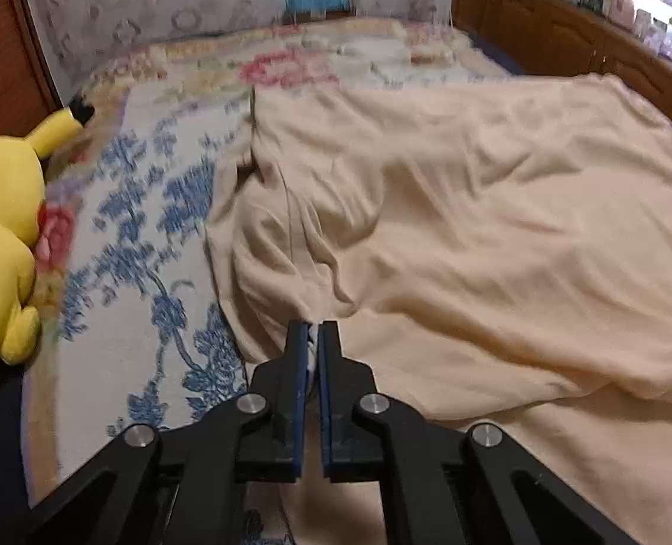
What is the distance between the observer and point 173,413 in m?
0.13

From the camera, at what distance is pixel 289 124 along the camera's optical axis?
19.3cm

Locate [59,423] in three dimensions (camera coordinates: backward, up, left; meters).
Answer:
(-0.117, -0.072, 0.121)

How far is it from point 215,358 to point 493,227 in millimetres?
149

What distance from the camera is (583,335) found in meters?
0.14

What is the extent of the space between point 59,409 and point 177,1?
195.5 cm

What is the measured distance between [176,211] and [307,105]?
0.10 metres

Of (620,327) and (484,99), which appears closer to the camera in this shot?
(620,327)

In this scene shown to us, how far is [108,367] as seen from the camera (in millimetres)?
136

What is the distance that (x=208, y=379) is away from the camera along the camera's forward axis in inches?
5.45

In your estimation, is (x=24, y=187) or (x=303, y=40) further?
(x=303, y=40)

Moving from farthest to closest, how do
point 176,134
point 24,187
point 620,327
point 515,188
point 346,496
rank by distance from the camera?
point 24,187 > point 176,134 > point 515,188 > point 620,327 > point 346,496

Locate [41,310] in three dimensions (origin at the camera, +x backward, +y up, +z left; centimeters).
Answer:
(-38.4, -6.6, 41.0)

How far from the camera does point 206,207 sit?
19.3 cm

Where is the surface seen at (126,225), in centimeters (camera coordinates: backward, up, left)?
(-18.4, 2.5, 12.1)

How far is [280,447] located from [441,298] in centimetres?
9.7

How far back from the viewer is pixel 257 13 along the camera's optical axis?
151.3 centimetres

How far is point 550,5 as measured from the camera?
3.596 ft

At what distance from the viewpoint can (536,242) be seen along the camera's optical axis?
16.7 centimetres

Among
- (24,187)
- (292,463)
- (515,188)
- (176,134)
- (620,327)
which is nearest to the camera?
(292,463)

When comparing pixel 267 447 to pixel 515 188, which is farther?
pixel 515 188

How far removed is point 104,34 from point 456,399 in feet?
6.88

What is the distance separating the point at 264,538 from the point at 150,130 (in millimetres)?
275
